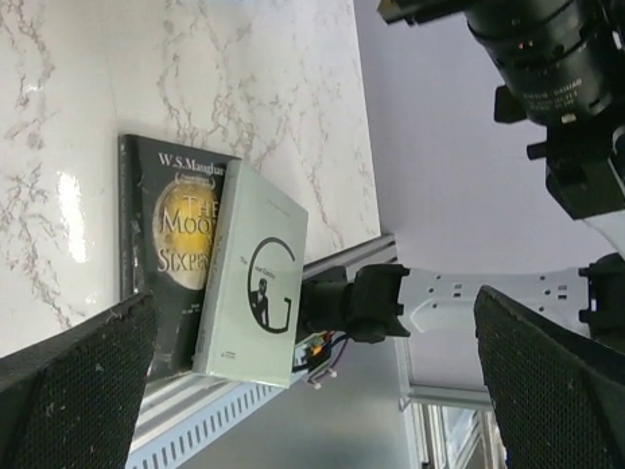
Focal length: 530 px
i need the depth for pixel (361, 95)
approximately 88.2 centimetres
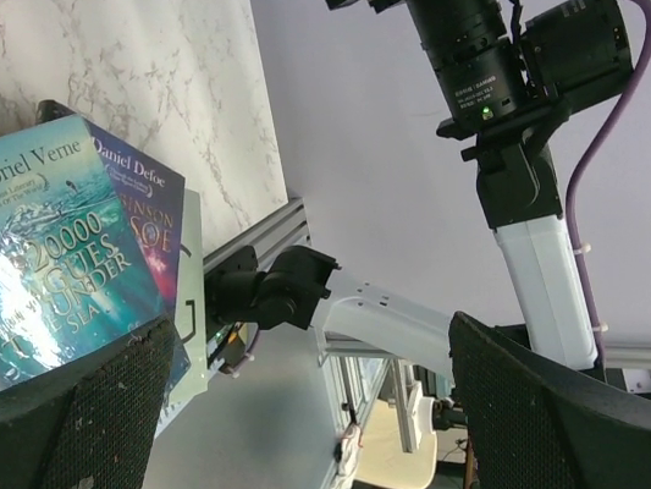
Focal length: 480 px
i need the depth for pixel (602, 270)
approximately 72.1 centimetres
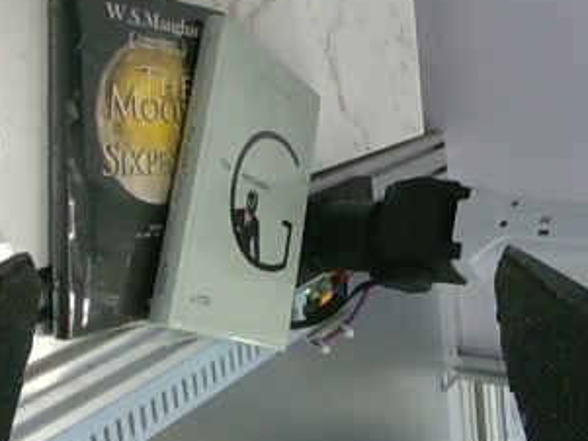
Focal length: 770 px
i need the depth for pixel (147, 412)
approximately 53.2 centimetres
